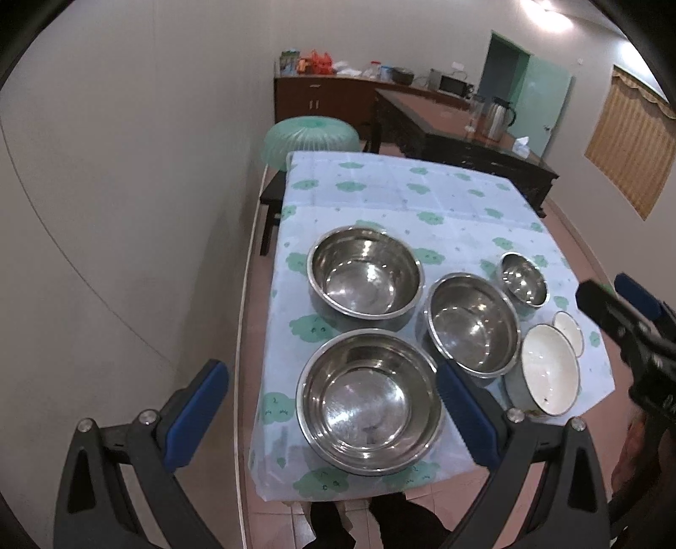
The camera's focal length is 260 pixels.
farther object (point (x=489, y=188) | point (x=176, y=352)): point (x=489, y=188)
distance camera to point (x=367, y=381) (cm): 32.3
depth to point (x=200, y=479) (cm): 45.7
farther from viewpoint point (x=165, y=302) vs point (x=339, y=494): point (x=165, y=302)
estimated depth of point (x=292, y=241) (cm): 46.8
direct distance point (x=176, y=352)–point (x=339, y=494) (cm): 45.0
